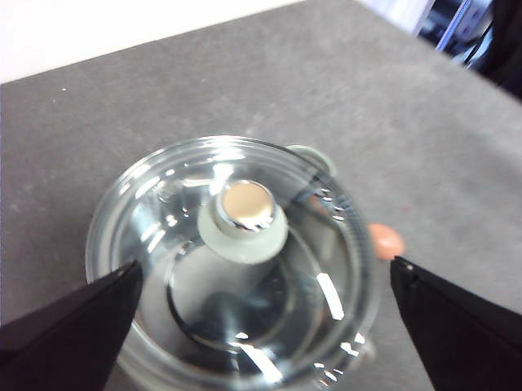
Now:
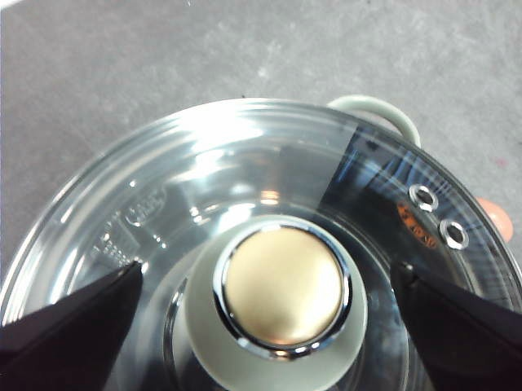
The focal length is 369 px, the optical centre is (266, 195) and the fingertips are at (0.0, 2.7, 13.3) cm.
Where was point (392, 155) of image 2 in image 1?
[311, 174]
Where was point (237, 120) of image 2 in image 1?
[228, 148]
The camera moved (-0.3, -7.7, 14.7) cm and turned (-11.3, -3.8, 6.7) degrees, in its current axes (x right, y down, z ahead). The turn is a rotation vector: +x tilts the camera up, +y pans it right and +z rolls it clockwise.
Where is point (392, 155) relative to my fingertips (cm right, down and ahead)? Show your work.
Same point in image 1: (311, 174)
Lens distortion: small
With the camera's turn undone = (311, 174) rotated by (11.3, 3.8, -6.7) degrees = (331, 92)
Parallax in y = 92 - 155 = -63 px
Pixels from centre = 92 - 195 = -103 px
Depth = (focal length · move down - pixels from centre · move ahead) / parallax = (369 · (-7.7) - (-103) · 14.7) / (-63) = (-2841.3 - (-1514.1)) / (-63) = -1327.2 / (-63) = 21.1 cm
Right of the camera = (x - centre x) · depth / focal length = (392 - 266) · 21.1 / 369 = 7.2 cm
Down from the camera = (y - centre y) · depth / focal length = (155 - 195) · 21.1 / 369 = -2.3 cm
From the fingertips = (right, down, depth) - fingertips = (7.2, -2.3, 21.1) - (0.0, 2.7, 13.3) = (7.2, -5.0, 7.8) cm
Is that point where the fingertips would close? no
